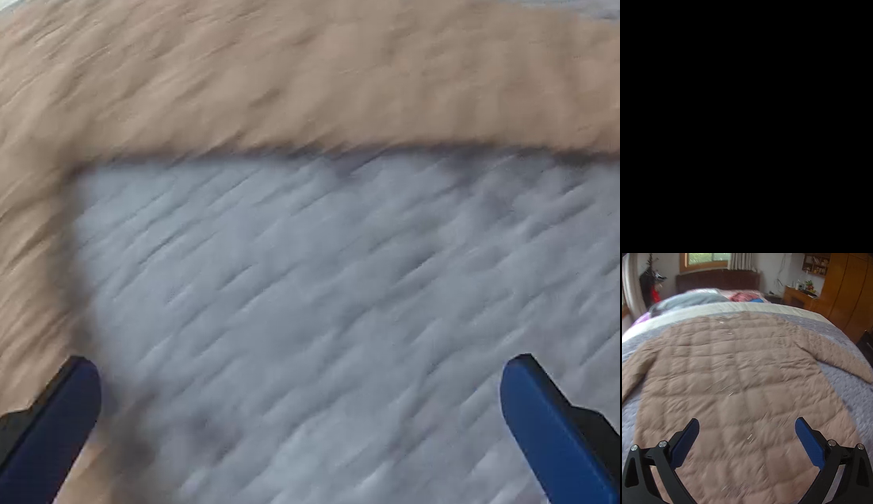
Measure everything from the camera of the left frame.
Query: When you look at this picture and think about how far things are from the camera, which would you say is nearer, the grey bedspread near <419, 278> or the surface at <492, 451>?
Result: The surface at <492, 451>, I think.
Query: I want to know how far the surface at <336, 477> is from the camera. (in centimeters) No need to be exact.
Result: About 20 cm.
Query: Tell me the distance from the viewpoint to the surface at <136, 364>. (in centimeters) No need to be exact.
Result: Estimated at 23 cm.
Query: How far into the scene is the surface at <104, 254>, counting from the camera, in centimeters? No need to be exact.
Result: I'd say 26 cm.
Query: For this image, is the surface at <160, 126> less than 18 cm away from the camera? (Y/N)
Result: N
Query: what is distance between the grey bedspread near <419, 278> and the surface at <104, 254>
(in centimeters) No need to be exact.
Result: Around 18 cm.
